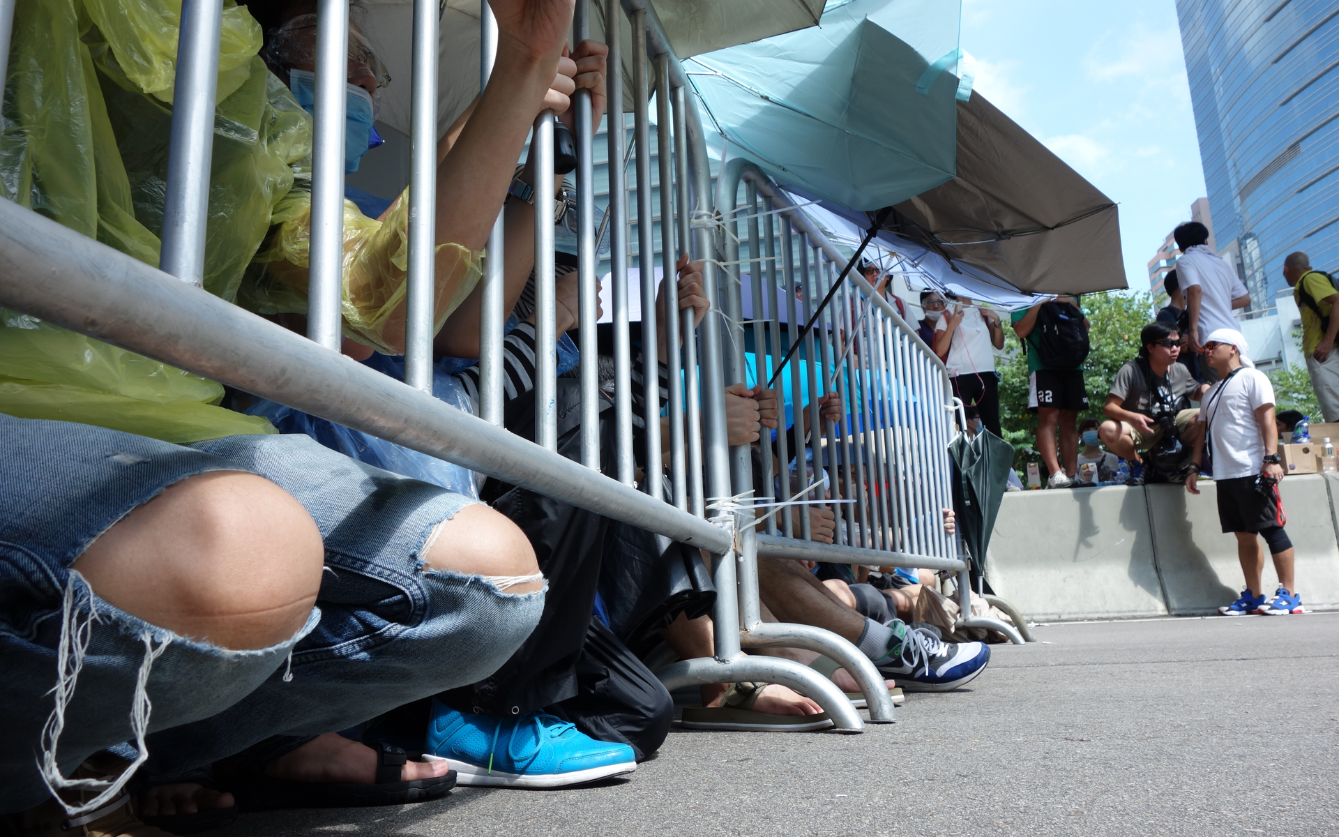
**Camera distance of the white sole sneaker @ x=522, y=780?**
5 feet.

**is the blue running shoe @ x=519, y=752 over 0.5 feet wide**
Nope.

